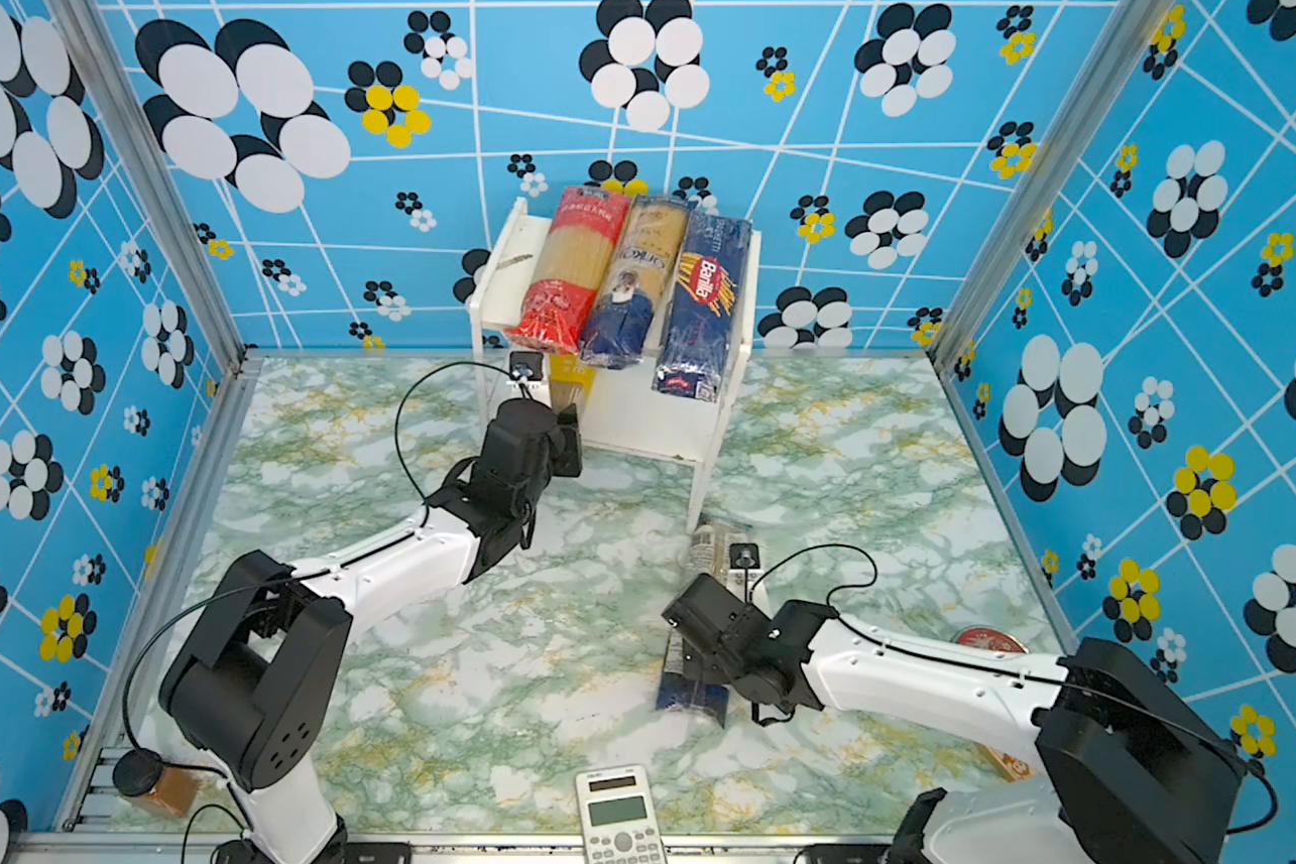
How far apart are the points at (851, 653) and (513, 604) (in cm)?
46.9
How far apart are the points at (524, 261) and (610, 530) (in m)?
0.388
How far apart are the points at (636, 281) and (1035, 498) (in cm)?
69.4
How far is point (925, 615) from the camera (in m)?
0.934
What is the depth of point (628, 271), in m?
0.799
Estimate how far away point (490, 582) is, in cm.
96.9
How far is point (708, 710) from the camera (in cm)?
83.6
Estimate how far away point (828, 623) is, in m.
0.614
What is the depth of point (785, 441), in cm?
111.5
